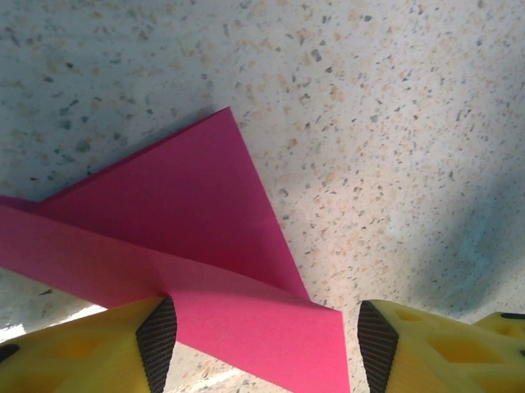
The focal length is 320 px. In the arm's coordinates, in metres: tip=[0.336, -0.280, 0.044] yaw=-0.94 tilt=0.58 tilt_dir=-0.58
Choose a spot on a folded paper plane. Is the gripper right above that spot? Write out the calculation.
Folded paper plane: pixel (189, 221)
Going straight down, the gripper lands at: (235, 280)
Offset right in the picture ≈ -0.013 m
Offset up in the picture ≈ 0.022 m
Picture right, in the arm's axes = (cos(yaw), sin(yaw)) = (cos(-0.94), sin(-0.94)) = (0.590, -0.808)
Picture up, in the arm's axes = (-sin(yaw), cos(yaw)) = (0.808, 0.590)
Move = offset right * picture right + offset up * picture up = -0.013 * (0.590, -0.808) + 0.022 * (0.808, 0.590) = (0.010, 0.023) m
Target = tip + move = (0.336, -0.280) + (0.010, 0.023) = (0.346, -0.257) m
Distance to move = sqrt(0.010^2 + 0.023^2) = 0.025 m
Lined up (within 0.02 m)? 0.025 >= 0.02, so no
